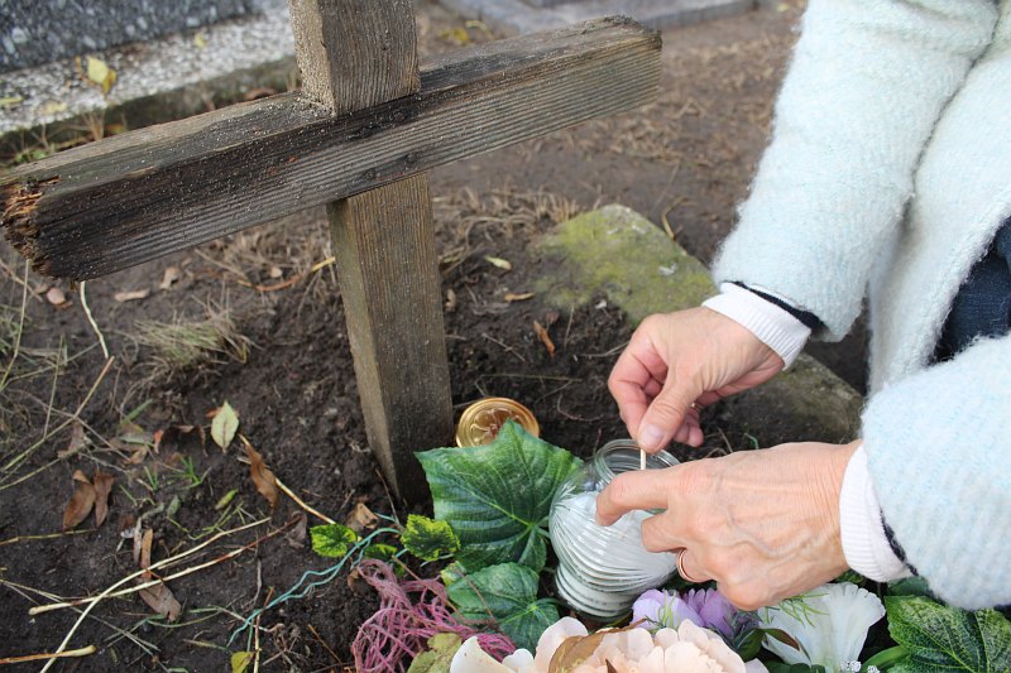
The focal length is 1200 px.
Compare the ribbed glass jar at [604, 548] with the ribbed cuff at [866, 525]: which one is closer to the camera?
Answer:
the ribbed cuff
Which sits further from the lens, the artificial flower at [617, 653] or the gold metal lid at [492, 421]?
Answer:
the gold metal lid
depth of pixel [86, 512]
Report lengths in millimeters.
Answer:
996 mm
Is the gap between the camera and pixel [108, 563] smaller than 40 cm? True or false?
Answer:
false
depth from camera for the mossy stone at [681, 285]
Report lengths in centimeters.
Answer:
119 cm
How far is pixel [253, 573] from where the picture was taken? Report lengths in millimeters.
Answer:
957 mm
